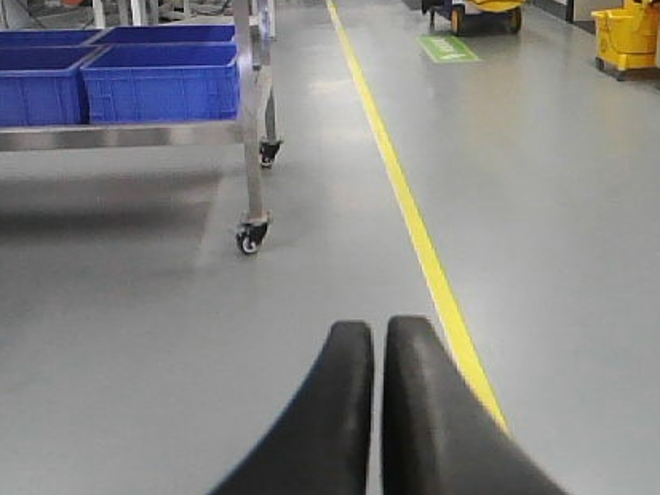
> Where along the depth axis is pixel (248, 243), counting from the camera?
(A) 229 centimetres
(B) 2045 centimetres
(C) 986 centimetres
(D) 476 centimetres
(A)
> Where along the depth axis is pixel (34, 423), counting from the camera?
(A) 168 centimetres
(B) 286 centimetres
(A)
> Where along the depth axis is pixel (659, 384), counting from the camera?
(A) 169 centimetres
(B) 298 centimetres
(A)
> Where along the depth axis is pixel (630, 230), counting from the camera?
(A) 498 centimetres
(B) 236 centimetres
(B)
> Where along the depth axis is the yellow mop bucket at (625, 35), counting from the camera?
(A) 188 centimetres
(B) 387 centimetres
(B)
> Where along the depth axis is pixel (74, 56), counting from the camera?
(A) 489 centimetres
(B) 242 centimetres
(B)
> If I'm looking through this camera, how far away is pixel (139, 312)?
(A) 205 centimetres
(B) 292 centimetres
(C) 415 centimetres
(A)
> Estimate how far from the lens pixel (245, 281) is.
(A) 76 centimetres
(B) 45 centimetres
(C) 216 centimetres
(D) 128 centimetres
(C)
